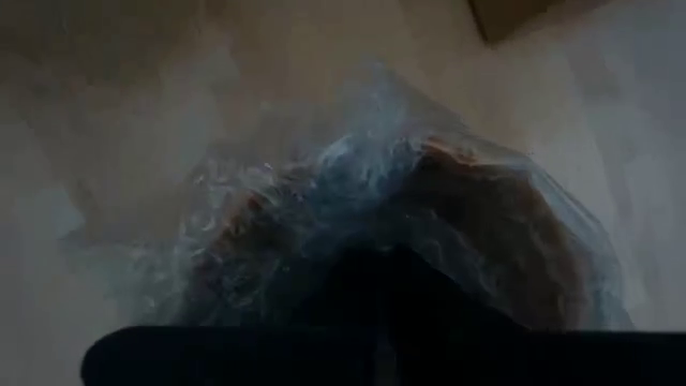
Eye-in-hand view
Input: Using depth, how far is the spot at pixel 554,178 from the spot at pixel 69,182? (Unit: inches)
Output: 8.9 inches
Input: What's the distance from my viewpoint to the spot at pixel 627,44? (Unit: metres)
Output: 0.195 metres
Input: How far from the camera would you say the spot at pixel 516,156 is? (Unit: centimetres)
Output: 18.0 centimetres
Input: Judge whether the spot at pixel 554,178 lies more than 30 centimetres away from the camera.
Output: no
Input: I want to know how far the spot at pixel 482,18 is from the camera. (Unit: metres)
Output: 0.170 metres
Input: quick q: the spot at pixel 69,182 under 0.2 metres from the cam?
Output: yes
